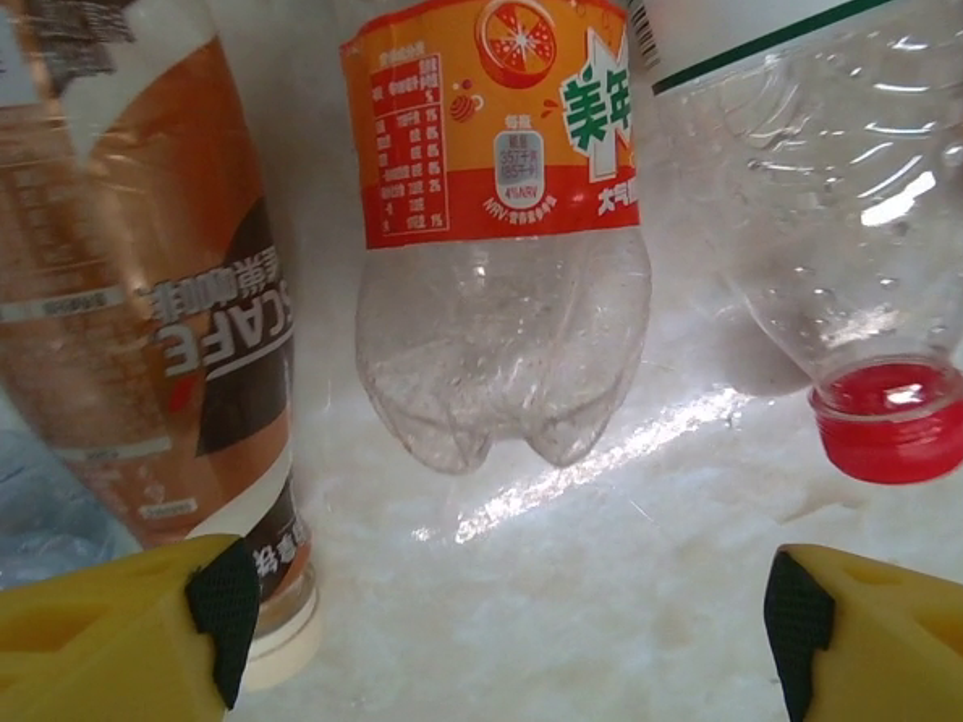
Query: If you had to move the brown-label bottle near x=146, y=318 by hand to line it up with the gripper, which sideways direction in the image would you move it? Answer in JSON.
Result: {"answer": "right"}
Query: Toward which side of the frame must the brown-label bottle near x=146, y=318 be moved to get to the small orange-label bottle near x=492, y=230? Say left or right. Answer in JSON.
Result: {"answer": "right"}
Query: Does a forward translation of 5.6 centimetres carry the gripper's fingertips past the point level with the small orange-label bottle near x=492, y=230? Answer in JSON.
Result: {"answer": true}
